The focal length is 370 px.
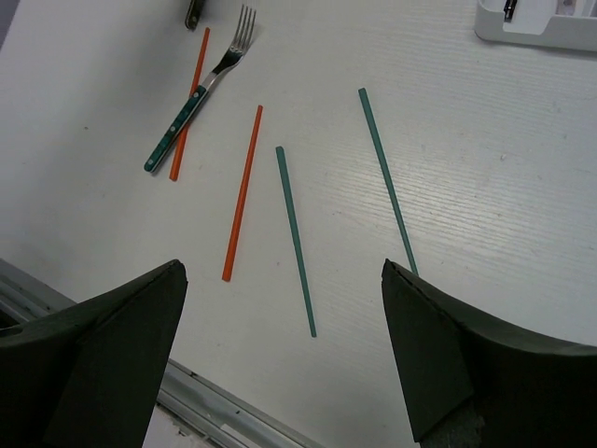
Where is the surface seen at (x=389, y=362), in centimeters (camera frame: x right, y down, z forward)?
(7.7, 11.3, 30.8)

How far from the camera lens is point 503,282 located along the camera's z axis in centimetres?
28.8

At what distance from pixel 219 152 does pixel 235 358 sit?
217mm

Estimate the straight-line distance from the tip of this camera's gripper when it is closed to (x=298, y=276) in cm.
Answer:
20.0

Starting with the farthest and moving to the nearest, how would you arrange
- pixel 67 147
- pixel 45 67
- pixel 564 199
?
pixel 45 67, pixel 67 147, pixel 564 199

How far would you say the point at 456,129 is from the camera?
31.9 centimetres

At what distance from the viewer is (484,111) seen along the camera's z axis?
0.313m

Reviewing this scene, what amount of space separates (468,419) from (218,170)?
35.9cm

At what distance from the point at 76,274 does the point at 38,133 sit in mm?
225

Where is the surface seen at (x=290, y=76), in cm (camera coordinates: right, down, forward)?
(-0.9, -16.2, 38.5)

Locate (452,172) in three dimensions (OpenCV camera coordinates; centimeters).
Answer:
(13.3, -5.0, 31.4)

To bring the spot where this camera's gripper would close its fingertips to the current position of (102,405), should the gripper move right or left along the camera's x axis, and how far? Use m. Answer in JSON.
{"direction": "left", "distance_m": 0.041}

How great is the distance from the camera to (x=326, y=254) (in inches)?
13.44

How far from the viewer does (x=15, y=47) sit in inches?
22.24

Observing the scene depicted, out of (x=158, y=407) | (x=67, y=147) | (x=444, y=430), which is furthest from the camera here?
(x=67, y=147)

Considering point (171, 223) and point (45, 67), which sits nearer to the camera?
point (171, 223)

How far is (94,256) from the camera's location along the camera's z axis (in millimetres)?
440

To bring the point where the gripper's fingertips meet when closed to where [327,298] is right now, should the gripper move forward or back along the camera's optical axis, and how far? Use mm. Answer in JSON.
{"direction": "forward", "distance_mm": 185}

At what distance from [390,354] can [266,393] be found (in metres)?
0.122

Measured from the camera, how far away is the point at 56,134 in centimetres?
49.9

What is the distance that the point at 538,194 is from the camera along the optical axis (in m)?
0.289

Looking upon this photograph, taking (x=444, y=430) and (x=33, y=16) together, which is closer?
(x=444, y=430)

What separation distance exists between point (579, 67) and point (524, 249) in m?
0.155

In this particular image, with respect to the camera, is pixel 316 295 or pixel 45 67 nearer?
pixel 316 295

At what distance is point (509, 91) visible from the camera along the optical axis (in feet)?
1.012

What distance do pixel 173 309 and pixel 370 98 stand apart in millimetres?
290

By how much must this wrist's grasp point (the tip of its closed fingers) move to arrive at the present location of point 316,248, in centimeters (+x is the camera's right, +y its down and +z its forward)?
(2.3, 0.1, 19.6)
